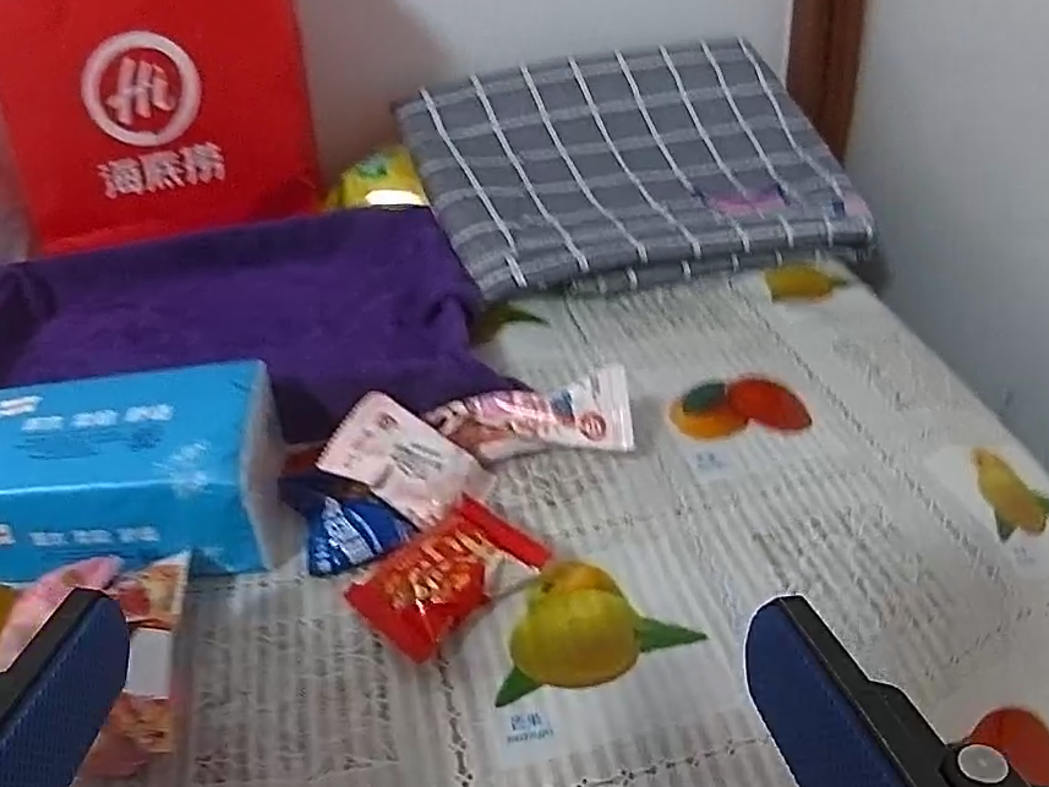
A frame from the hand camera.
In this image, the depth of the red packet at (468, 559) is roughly 29.5 cm.
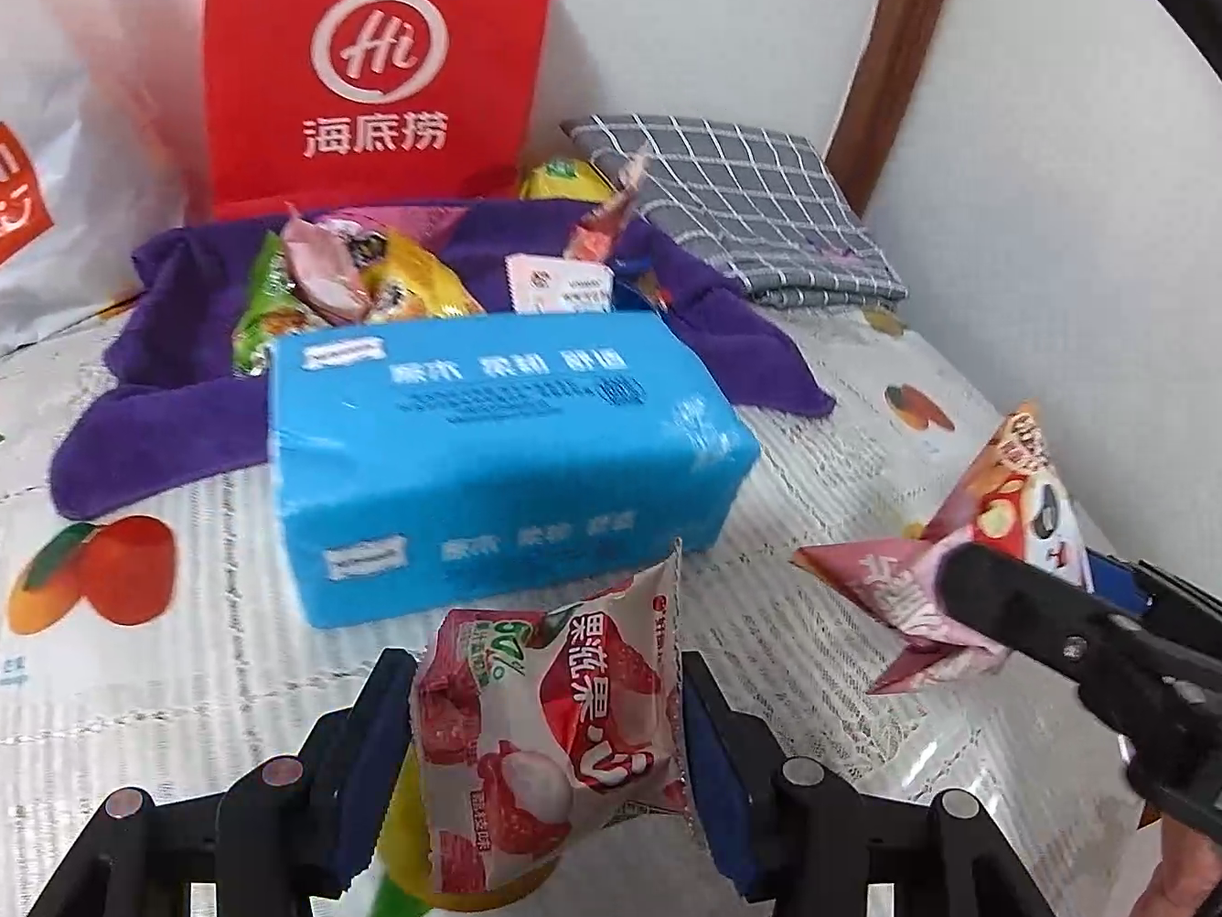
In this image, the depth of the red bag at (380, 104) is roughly 28.0 cm.
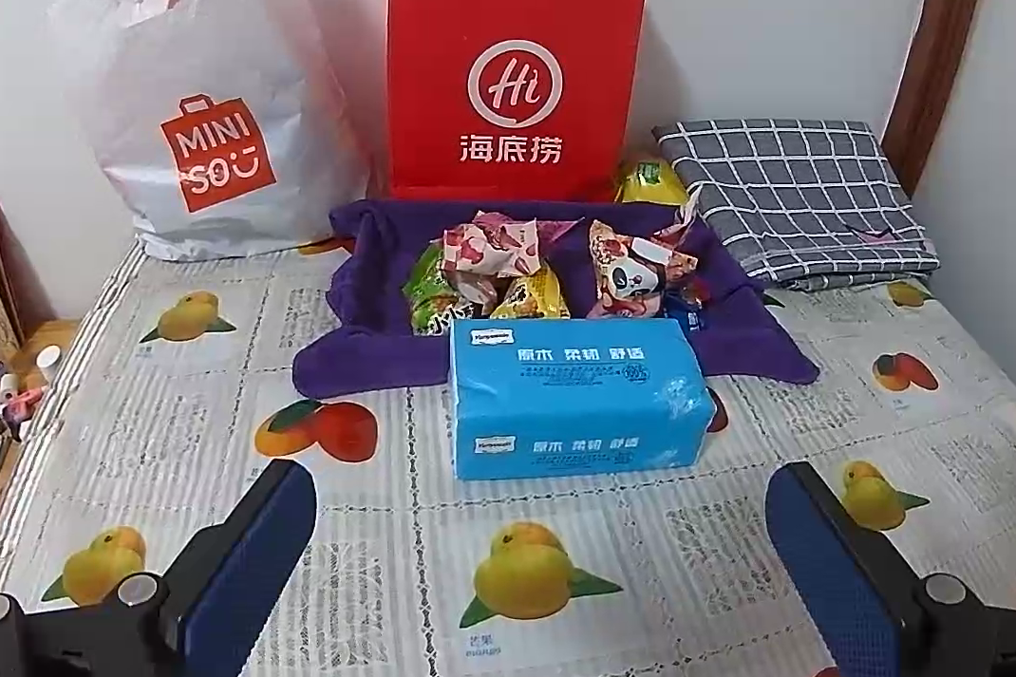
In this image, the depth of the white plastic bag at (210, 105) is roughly 40.8 cm.
